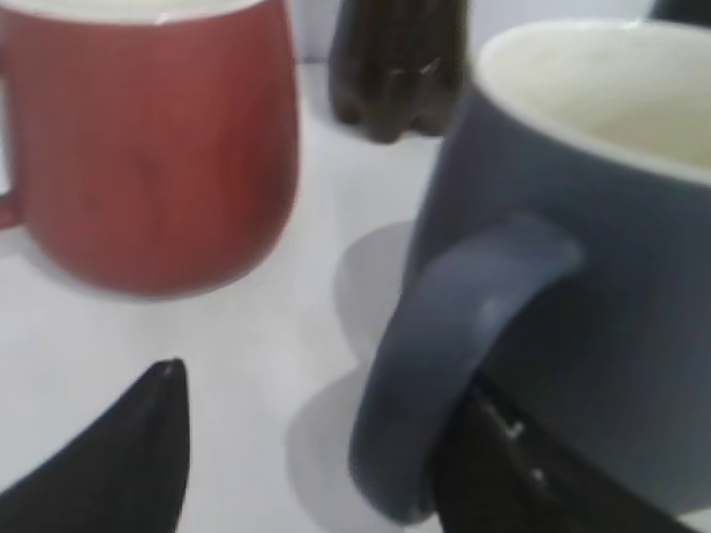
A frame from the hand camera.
Operator: If this image were rotated 180 degrees, which side of the gripper would the black mug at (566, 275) be on, right or left?
(A) right (B) left
Robot: (B)
Operator: After turning the picture upside down, would the black mug end up nearer the top edge than the bottle at (397, 50)?
(A) yes (B) no
Robot: (A)
Operator: In a y-up frame laid over the photo, is the y component of the offset vector from the bottle at (397, 50) toward the black mug positive or negative?
(A) negative (B) positive
Robot: (A)
Operator: Relative to the black mug, is a rightward gripper move in the camera view a move toward or away from it?
(A) away from (B) toward
Robot: (B)
Operator: Would the bottle at (397, 50) need a longer hook than the black mug to pull it in to the camera?
(A) no (B) yes
Robot: (B)
